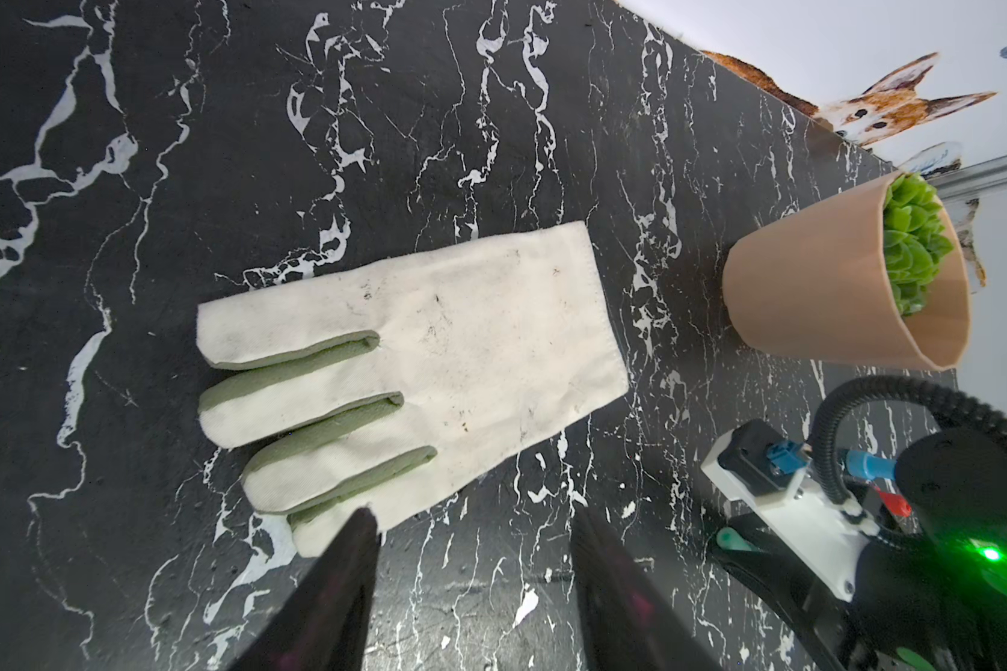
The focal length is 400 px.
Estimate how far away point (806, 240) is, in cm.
30.8
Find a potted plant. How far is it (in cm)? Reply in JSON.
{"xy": [846, 284], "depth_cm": 27.8}
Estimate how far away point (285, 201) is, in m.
0.227
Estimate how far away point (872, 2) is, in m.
0.389
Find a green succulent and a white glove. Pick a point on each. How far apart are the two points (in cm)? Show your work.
Green succulent: pixel (918, 246), depth ≈ 27.7 cm
White glove: pixel (453, 346), depth ≈ 24.7 cm
Offset across the image ≈ 32.4 cm
Depth offset = 27.7 − 24.7 = 3.0 cm
Total distance = √(offset across the image² + depth offset²) = √(32.4² + 3.0²) = 32.5 cm
